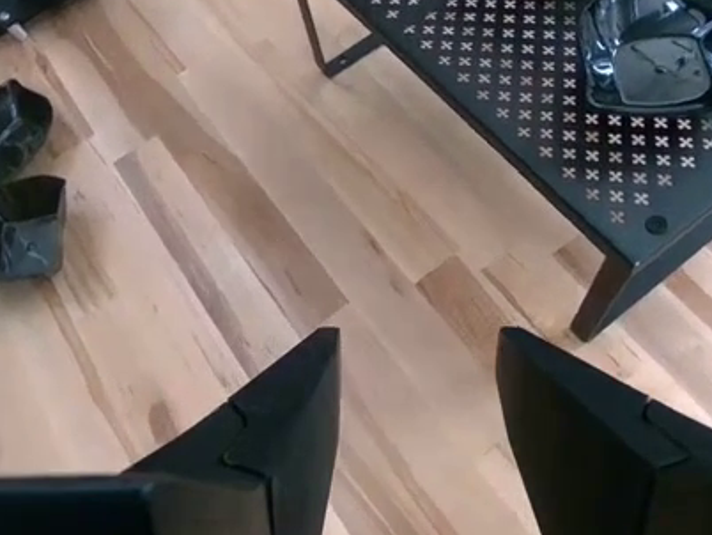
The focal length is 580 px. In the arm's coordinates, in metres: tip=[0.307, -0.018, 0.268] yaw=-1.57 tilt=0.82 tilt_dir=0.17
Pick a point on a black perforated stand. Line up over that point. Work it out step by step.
Black perforated stand: pixel (654, 179)
Going straight down, the gripper lands at: (469, 471)
Offset right in the picture: about 0.100 m
Offset up in the picture: about 0.121 m
Picture right, in the arm's axes = (cos(yaw), sin(yaw)) = (cos(-1.57), sin(-1.57)) = (0.001, -1.000)
Picture up, in the arm's axes = (-sin(yaw), cos(yaw)) = (1.000, 0.001)
Move = offset right * picture right + offset up * picture up = 0.100 * (0.001, -1.000) + 0.121 * (1.000, 0.001) = (0.121, -0.100) m
Target = tip + move = (0.307, -0.018) + (0.121, -0.100) = (0.428, -0.118) m
Distance to move = sqrt(0.121^2 + (-0.100)^2) = 0.157 m
Lined up already (within 0.02 m)? 0.157 >= 0.02, so no
